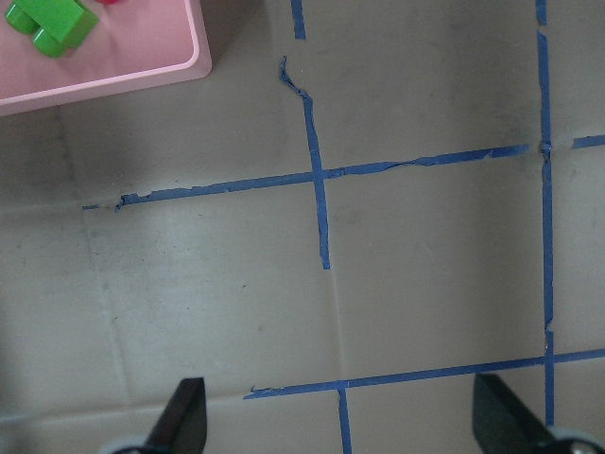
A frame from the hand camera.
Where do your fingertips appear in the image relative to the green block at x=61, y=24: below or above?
The fingertips appear below the green block at x=61, y=24 in the image.
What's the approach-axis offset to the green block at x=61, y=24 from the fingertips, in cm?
Still 25.5 cm.
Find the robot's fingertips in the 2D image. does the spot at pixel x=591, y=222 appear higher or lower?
In the 2D image, the spot at pixel x=591, y=222 appears higher than the robot's fingertips.
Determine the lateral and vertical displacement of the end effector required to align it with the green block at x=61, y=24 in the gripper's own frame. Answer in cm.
It's 23.3 cm left and 22.0 cm up.
